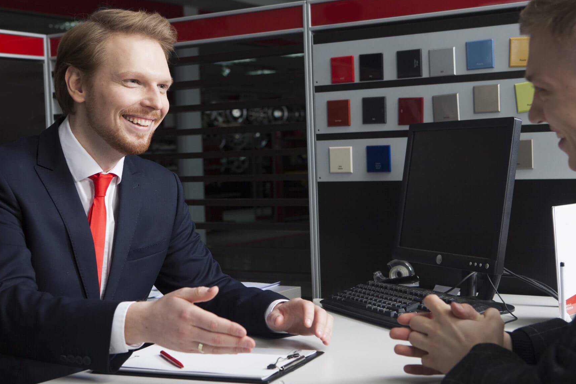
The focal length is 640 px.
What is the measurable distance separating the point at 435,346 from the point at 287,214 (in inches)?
410

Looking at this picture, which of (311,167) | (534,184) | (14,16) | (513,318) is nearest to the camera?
(513,318)

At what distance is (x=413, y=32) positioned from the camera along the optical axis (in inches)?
90.9

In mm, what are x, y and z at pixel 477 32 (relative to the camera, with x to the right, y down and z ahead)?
(645, -544, 2188)

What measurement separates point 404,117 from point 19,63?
6.41ft

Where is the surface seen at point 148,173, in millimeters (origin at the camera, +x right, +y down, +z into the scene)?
(-405, -53, 1863)

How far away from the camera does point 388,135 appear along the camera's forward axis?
2367 millimetres

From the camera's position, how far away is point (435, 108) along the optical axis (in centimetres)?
227

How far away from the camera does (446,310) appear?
114 cm

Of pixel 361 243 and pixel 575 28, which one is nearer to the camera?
pixel 575 28

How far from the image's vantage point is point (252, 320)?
152 cm

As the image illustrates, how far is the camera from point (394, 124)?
2.35 metres

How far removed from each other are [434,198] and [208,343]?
100cm

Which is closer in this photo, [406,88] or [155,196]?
[155,196]

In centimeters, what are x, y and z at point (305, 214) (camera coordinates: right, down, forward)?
(34, 43, 1229)

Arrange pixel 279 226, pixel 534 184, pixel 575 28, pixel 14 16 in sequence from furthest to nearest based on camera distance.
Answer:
pixel 14 16 → pixel 279 226 → pixel 534 184 → pixel 575 28

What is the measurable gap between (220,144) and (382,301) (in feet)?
39.0

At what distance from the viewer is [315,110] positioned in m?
2.52

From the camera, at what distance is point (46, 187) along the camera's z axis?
5.20 ft

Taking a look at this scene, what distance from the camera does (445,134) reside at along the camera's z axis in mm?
1918

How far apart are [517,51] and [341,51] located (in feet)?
2.14

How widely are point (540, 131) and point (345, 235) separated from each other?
0.81 m

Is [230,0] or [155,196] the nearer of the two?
[155,196]
